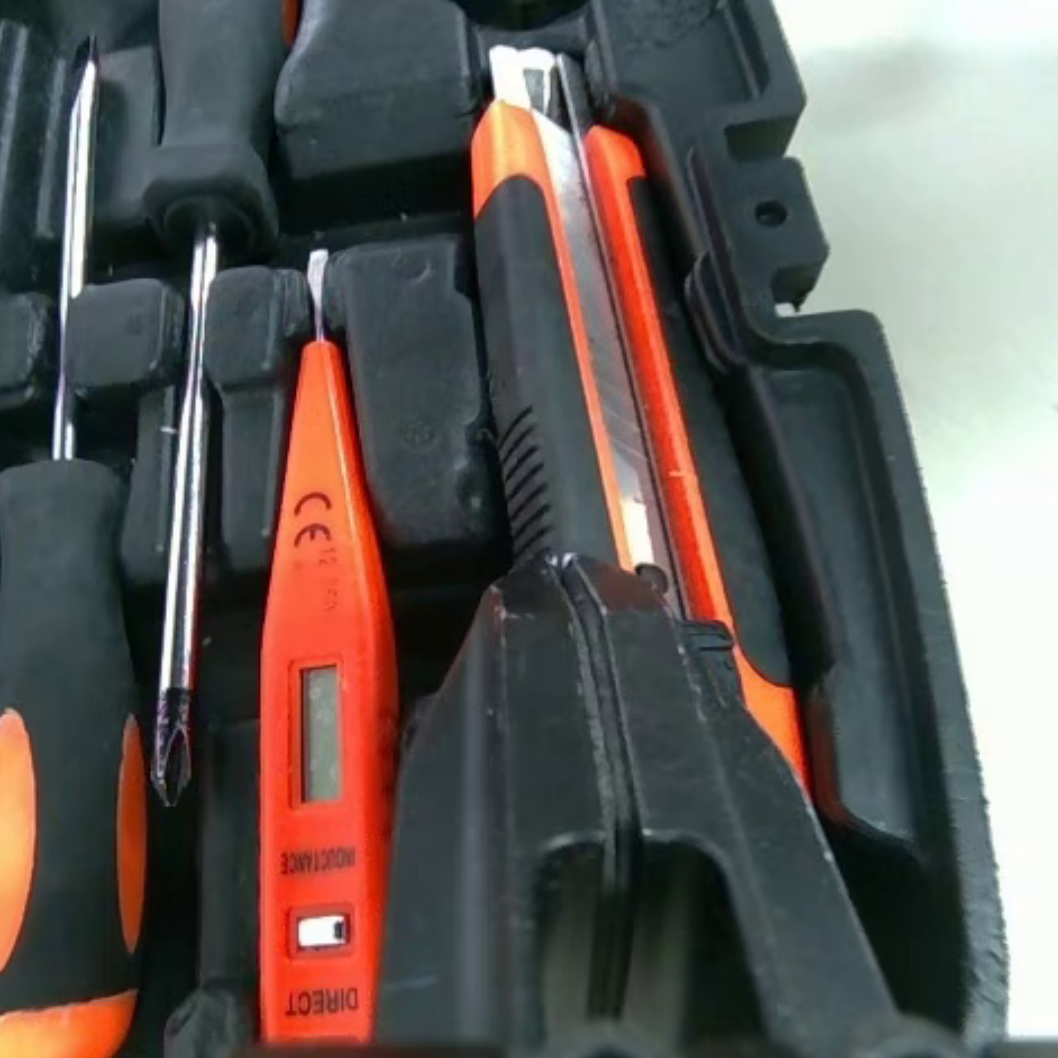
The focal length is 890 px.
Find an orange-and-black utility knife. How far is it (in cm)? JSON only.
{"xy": [596, 459], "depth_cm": 11.5}
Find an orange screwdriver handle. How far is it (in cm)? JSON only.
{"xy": [326, 652], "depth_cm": 11.2}
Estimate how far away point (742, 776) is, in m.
0.064
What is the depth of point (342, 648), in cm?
11.2
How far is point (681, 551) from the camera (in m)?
0.115
